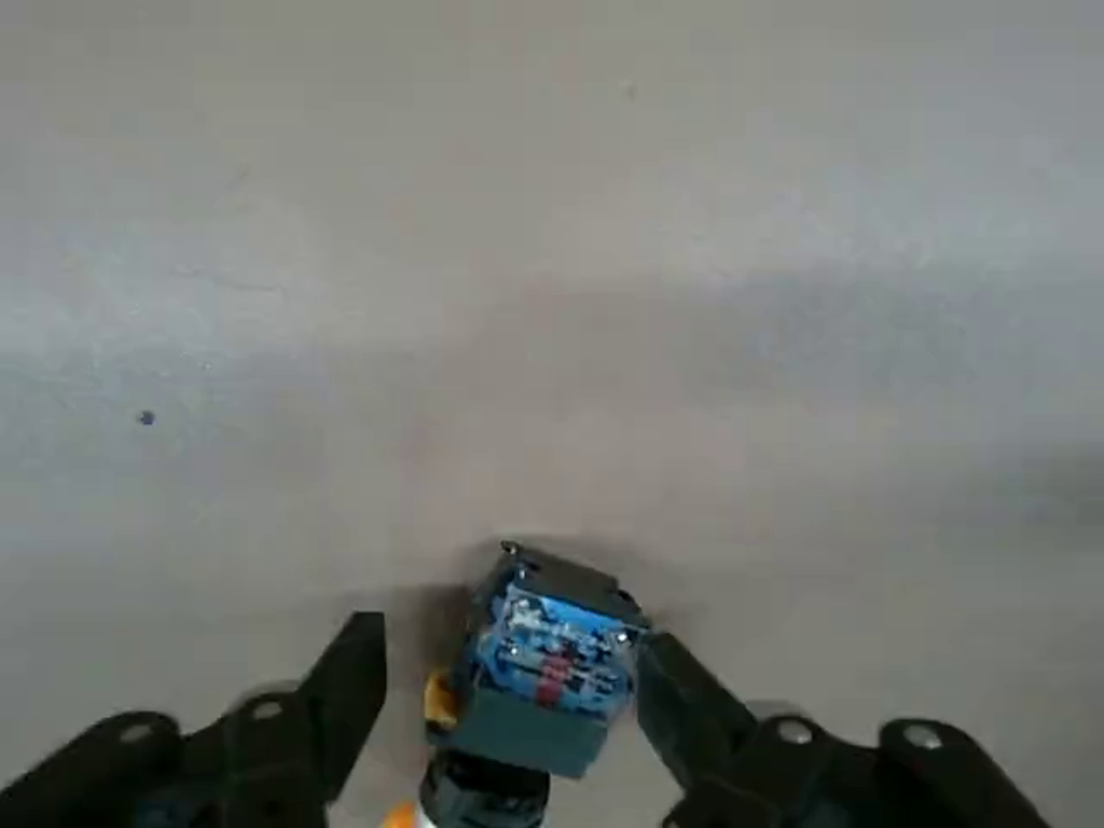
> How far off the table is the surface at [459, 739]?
1.5 cm
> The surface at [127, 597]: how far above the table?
0.0 cm
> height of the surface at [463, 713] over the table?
1.5 cm
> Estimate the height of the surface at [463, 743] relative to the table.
1.5 cm
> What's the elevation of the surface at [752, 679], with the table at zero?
0.0 cm
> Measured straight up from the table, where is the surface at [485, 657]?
1.6 cm
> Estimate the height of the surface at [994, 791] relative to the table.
7.8 cm
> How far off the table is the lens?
15.4 cm
